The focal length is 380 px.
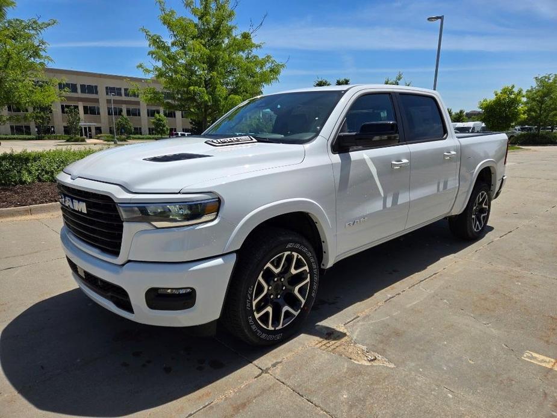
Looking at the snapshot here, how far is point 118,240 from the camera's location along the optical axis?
2385 mm

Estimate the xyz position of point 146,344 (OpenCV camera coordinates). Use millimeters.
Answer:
(-1025, 1051, 2949)

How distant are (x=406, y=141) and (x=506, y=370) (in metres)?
2.20

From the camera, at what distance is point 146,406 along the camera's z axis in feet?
7.54

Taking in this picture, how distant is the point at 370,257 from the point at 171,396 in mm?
3119

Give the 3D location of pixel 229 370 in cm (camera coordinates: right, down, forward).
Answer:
(-34, 111, 262)

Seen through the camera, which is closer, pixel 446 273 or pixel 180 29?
pixel 446 273

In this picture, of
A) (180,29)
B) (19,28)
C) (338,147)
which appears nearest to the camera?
(338,147)

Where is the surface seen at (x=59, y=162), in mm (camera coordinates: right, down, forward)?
(-5252, -1104, 9133)

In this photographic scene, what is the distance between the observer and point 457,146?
4.50 metres

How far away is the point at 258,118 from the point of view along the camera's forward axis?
12.5 ft

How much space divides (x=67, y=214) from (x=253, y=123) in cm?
185

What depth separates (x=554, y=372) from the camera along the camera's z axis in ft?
8.43

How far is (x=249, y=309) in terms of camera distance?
8.51 ft

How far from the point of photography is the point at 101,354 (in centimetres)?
282

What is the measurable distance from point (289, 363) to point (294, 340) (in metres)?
0.32

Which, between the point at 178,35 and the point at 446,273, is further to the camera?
the point at 178,35

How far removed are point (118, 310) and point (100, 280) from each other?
26cm

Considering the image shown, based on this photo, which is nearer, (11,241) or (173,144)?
(173,144)

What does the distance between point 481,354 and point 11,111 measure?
546 inches

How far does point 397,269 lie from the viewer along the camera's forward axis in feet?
14.5

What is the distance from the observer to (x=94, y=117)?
75.6 m

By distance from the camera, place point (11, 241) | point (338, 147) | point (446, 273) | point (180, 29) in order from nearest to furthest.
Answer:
point (338, 147) → point (446, 273) → point (11, 241) → point (180, 29)
